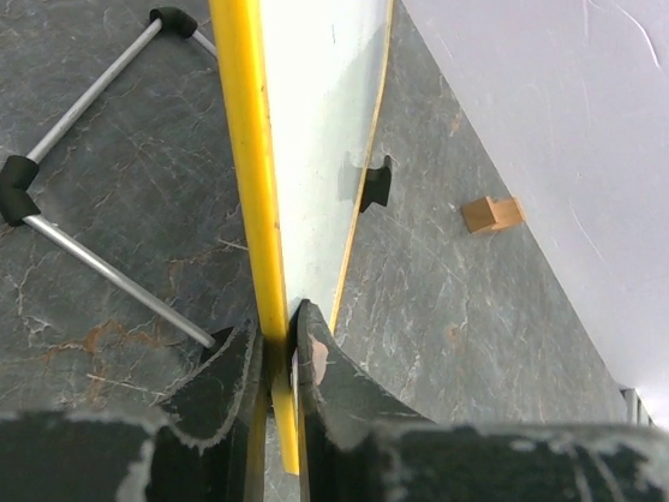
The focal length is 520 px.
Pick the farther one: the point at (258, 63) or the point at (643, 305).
I'd go with the point at (643, 305).
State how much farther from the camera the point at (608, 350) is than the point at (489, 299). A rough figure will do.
The point at (608, 350) sits 20 centimetres further back.
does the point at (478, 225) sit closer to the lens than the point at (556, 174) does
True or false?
true
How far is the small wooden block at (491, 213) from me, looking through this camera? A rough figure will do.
I'd say 46 centimetres.
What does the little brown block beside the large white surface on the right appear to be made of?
It appears to be made of wood.
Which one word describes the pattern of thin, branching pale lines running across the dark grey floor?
Veined
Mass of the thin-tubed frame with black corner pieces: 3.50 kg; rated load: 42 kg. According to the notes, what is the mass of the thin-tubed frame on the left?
Its mass is 3.50 kg.
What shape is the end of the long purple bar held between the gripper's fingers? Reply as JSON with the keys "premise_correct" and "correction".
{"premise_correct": false, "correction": "The long bar between the gripper's fingers is yellow, not purple."}
